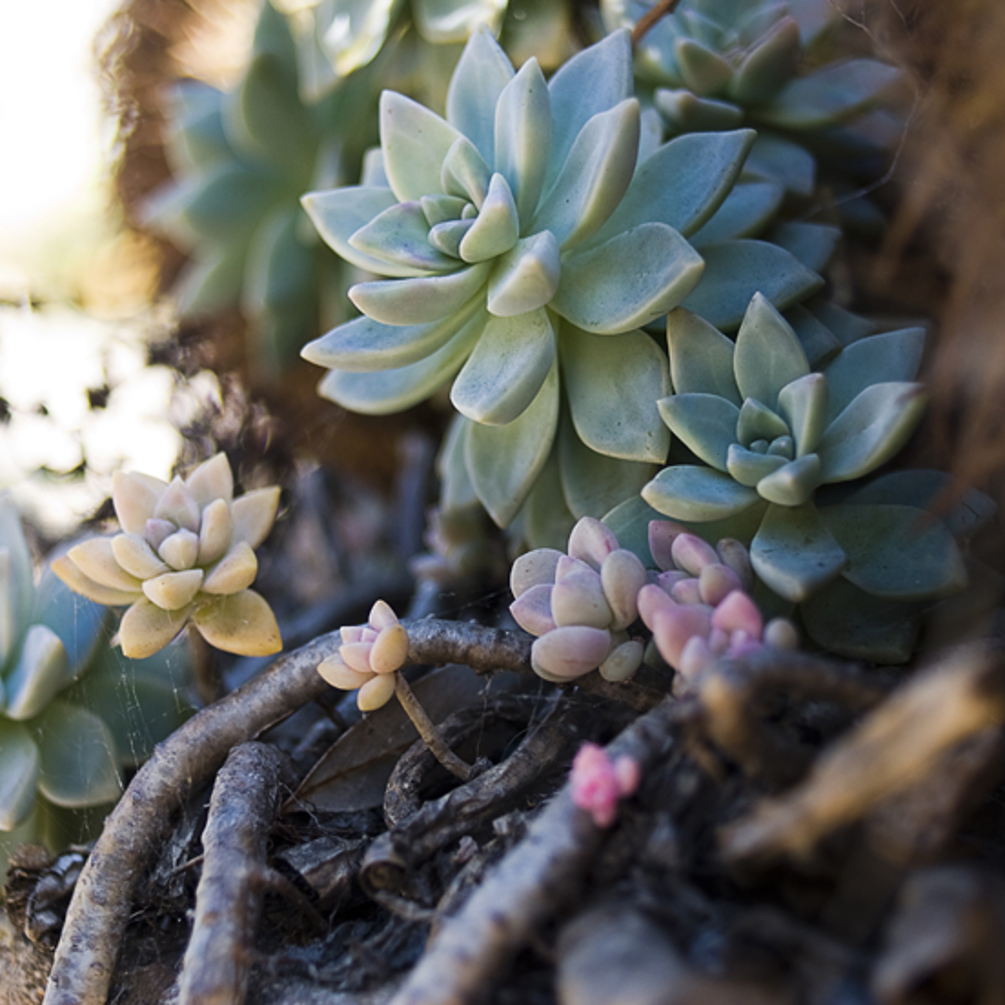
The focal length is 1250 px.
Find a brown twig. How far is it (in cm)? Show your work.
Location: (428, 730)
Edge pixels: (394, 674), (465, 780)
Size in pixels = √((465 - 394)² + (780 - 674)²) = 128 px
True size ≈ 2.6 cm
Distance = focal length × true size / size in pixels = 1250 × 2.6 / 128 = 25.4 cm
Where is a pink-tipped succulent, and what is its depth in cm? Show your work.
Location: (181, 561)
Edge pixels: (70, 548), (255, 570)
Size in pixels = √((255 - 70)² + (570 - 548)²) = 186 px
True size ≈ 4.0 cm
Distance = focal length × true size / size in pixels = 1250 × 4.0 / 186 = 26.9 cm
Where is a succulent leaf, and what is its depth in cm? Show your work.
Location: (514, 452)
Edge pixels: (485, 505), (558, 368)
Size in pixels = √((558 - 485)² + (505 - 368)²) = 155 px
True size ≈ 3.5 cm
Distance = focal length × true size / size in pixels = 1250 × 3.5 / 155 = 28.2 cm
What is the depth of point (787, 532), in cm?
24.6
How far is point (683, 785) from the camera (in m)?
0.20
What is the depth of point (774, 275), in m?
0.27
